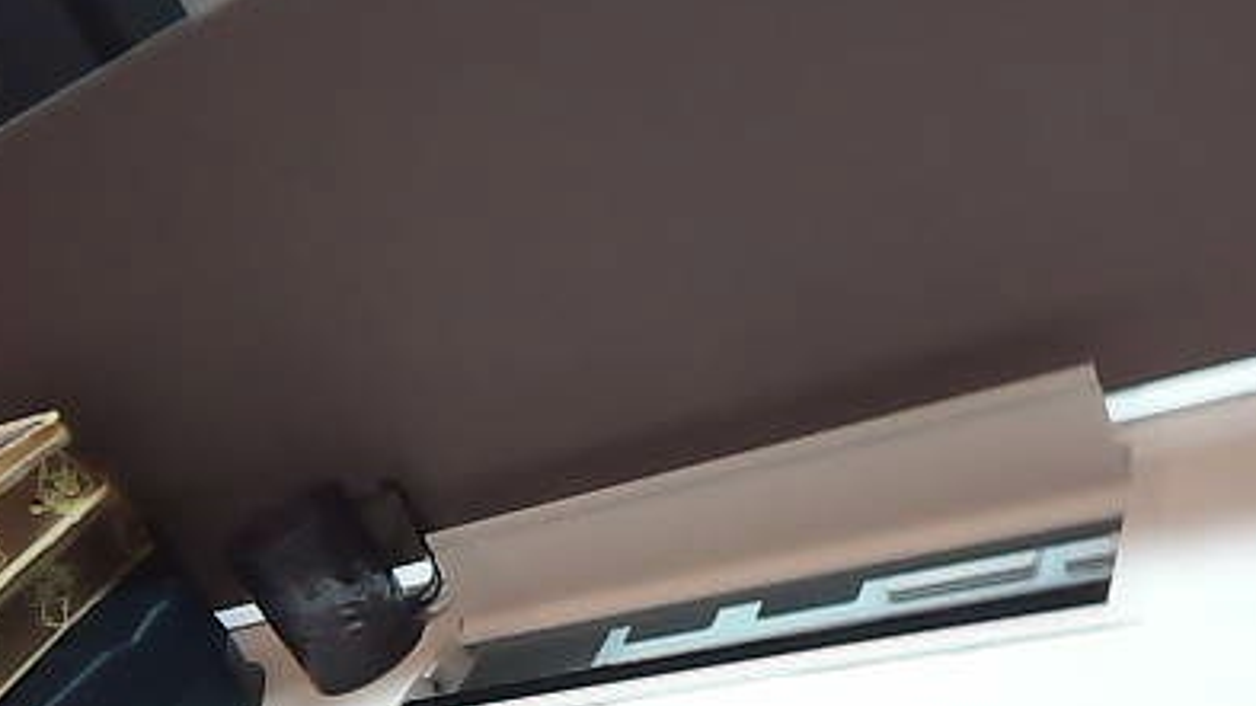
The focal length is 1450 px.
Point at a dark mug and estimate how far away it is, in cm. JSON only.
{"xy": [308, 557], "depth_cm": 79.7}
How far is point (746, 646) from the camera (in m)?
0.655
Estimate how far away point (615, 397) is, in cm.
74.3
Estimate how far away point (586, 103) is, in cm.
65.3
